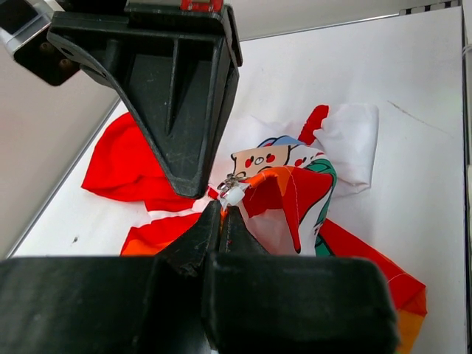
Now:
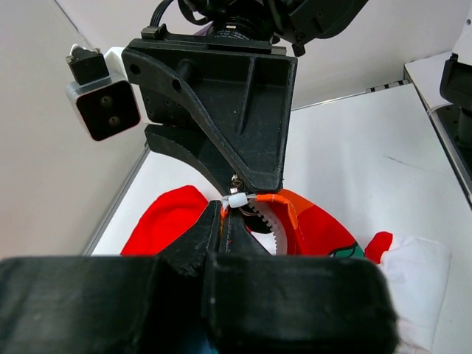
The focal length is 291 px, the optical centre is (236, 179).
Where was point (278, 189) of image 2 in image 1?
moved
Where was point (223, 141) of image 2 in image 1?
moved
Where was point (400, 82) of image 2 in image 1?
[447, 4]
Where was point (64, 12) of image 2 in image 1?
out of view
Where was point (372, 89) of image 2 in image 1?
[408, 11]
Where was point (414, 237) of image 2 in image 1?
[386, 204]
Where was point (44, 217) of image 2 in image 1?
[23, 126]
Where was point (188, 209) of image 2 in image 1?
hidden
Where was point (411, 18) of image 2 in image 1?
out of view
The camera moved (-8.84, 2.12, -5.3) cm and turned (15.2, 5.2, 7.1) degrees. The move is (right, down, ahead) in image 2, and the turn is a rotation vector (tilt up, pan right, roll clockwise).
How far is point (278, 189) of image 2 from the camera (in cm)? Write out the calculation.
In image 1: it moved, so can't triangulate
Estimated depth ≈ 12.7 cm
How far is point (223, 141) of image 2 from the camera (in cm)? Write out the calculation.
In image 1: it moved, so can't triangulate
Estimated depth ≈ 14.1 cm
